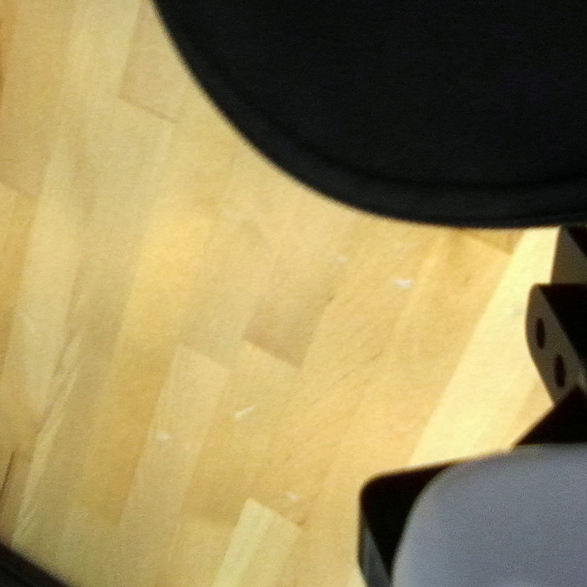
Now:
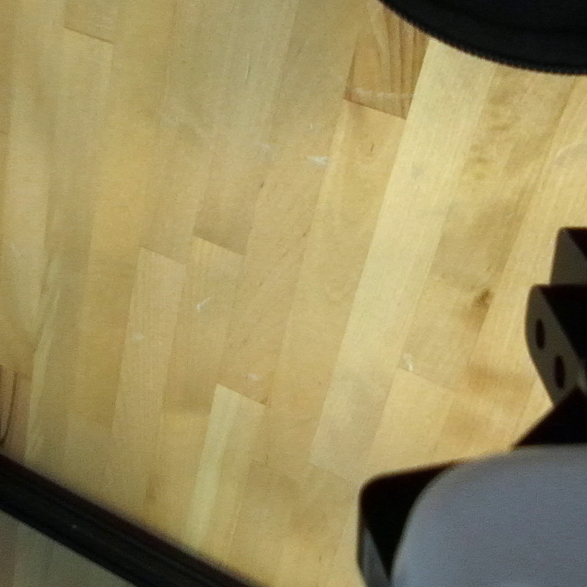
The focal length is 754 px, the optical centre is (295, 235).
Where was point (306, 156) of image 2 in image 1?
[387, 276]
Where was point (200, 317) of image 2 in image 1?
[237, 426]
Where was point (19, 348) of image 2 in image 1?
[21, 427]
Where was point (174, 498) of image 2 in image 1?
out of view
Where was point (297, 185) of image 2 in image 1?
[372, 304]
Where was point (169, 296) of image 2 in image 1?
[204, 398]
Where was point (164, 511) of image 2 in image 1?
out of view
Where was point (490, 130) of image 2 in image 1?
out of view
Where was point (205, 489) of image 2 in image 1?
out of view
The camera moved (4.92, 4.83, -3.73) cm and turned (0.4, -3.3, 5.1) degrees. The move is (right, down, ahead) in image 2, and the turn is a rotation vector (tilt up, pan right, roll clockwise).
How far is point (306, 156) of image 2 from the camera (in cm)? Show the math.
Match in image 1: (387, 276)
Lens distortion: small
Corrected for the turn = (387, 276) rotated by (-0.4, 3.3, -5.1) degrees = (435, 271)
Parallax in x = 435 − 306 = 129 px
Pixels from centre = 435 − 295 = 140 px
Depth = (focal length × move right − pixels from centre × move ahead) / parallax = (754 × 4.92 − 140 × (-3.73)) / 129 = (3709.68 − (-522.2)) / 129 = 4231.88 / 129 = 32.8 cm
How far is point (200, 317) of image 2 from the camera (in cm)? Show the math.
Match in image 1: (237, 426)
Lens distortion: small
Corrected for the turn = (237, 426) rotated by (-0.4, 3.3, -5.1) degrees = (298, 434)
Parallax in y = 434 − 317 = 117 px
Pixels from centre = 434 − 235 = 199 px
Depth = (focal length × move down − pixels from centre × move ahead) / parallax = (754 × 4.83 − 199 × (-3.73)) / 117 = (3641.82 − (-742.27)) / 117 = 4384.09 / 117 = 37.5 cm
